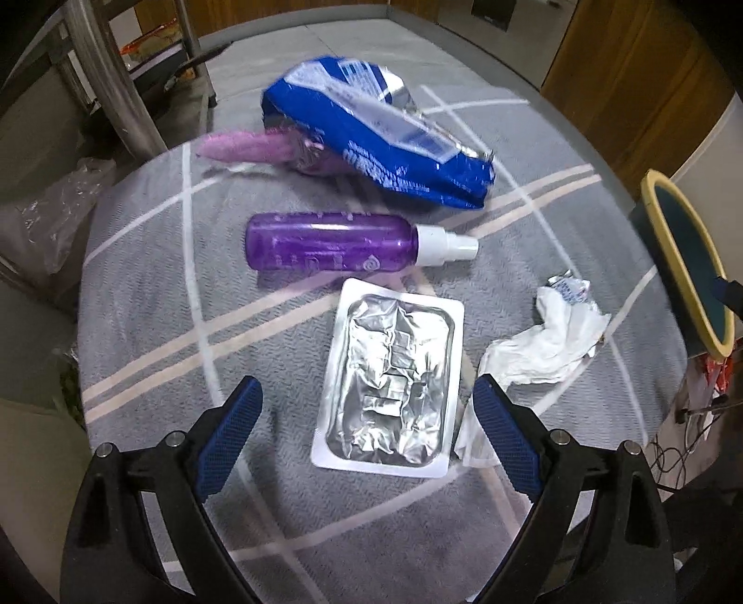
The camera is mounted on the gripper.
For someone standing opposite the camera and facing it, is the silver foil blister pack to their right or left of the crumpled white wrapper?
right
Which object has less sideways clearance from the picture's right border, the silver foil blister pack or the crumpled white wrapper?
the crumpled white wrapper
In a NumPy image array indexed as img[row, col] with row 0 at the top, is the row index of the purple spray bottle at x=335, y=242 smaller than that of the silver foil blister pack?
yes
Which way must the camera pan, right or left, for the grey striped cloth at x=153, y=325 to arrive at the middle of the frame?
left
